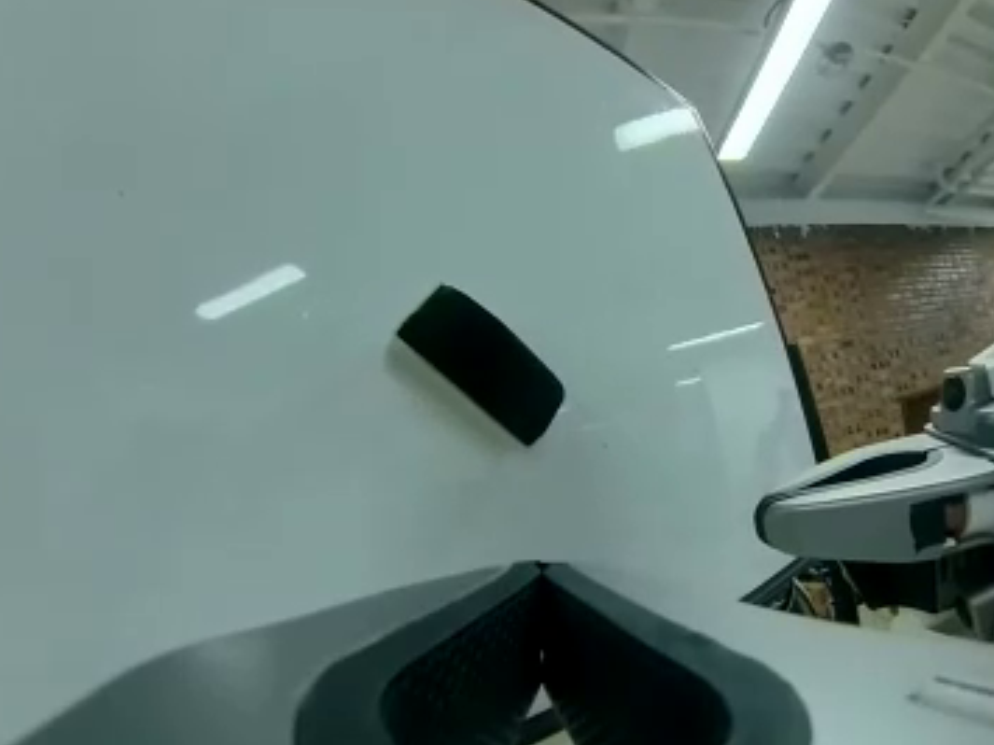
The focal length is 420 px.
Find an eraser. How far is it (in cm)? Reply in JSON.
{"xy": [477, 359], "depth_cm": 27.7}
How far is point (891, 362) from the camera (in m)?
2.73
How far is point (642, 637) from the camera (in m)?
0.07
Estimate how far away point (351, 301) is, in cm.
26.0
